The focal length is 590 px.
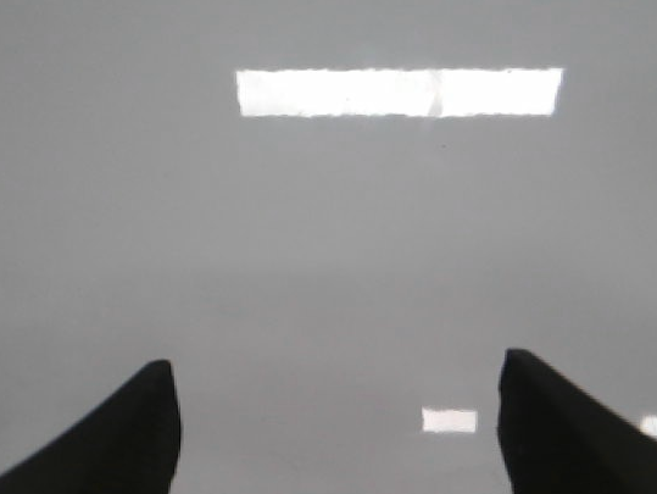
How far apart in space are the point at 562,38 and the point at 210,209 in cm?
22.3

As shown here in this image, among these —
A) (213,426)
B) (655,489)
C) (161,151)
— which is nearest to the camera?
(655,489)

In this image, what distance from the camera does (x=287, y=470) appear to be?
30.9cm

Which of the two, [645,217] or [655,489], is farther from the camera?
[645,217]

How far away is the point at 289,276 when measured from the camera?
0.324 meters

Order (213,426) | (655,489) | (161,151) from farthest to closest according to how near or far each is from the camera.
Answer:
(161,151), (213,426), (655,489)

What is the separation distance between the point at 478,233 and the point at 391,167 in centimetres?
6.0

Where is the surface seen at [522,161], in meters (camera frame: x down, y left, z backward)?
(-0.048, -0.109, -0.332)

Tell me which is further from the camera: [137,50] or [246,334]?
[137,50]

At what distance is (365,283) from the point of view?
323mm

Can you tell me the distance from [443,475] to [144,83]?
0.267 metres

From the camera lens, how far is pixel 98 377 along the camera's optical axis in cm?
31.7

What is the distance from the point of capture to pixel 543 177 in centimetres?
33.0

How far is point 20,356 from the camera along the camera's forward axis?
1.047 ft

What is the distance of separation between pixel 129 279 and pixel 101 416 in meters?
0.243

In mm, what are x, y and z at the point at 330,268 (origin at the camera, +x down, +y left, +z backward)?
(12, -1, -324)

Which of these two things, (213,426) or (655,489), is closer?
(655,489)

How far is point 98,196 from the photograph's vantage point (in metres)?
0.332

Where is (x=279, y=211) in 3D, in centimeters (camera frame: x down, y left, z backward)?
(-2.0, 2.7, -32.9)

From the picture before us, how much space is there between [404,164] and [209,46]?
131mm

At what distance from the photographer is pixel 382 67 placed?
34.1 centimetres

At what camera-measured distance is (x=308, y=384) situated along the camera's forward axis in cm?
31.5

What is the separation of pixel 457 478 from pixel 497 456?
0.93 inches
